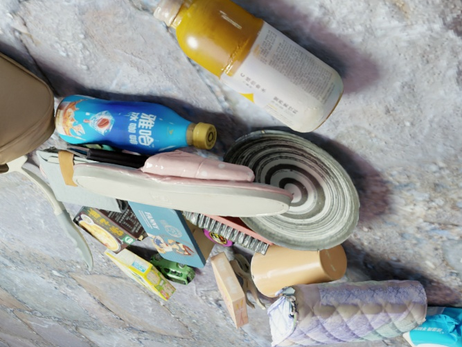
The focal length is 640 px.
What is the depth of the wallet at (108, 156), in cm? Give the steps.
Endpoints: (68, 149), (145, 162)
True span: about 10.4 cm
Span in pixels = sqrt((145 - 68)^2 + (162 - 149)^2) = 78 px
Distance = focal length * true span / span in pixels = 640 * 10.4 / 78 = 85.3 cm
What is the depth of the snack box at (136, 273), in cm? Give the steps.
Endpoints: (106, 250), (170, 296)
True span: about 15.1 cm
Span in pixels = sqrt((170 - 106)^2 + (296 - 250)^2) = 79 px
Distance = focal length * true span / span in pixels = 640 * 15.1 / 79 = 122.3 cm
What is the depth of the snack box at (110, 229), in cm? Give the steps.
Endpoints: (83, 207), (132, 244)
True span: about 10.6 cm
Span in pixels = sqrt((132 - 83)^2 + (244 - 207)^2) = 61 px
Distance = focal length * true span / span in pixels = 640 * 10.6 / 61 = 111.2 cm
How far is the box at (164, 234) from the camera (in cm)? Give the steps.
Endpoints: (139, 203), (199, 268)
True span: about 13.5 cm
Span in pixels = sqrt((199 - 139)^2 + (268 - 203)^2) = 88 px
Distance = focal length * true span / span in pixels = 640 * 13.5 / 88 = 98.2 cm
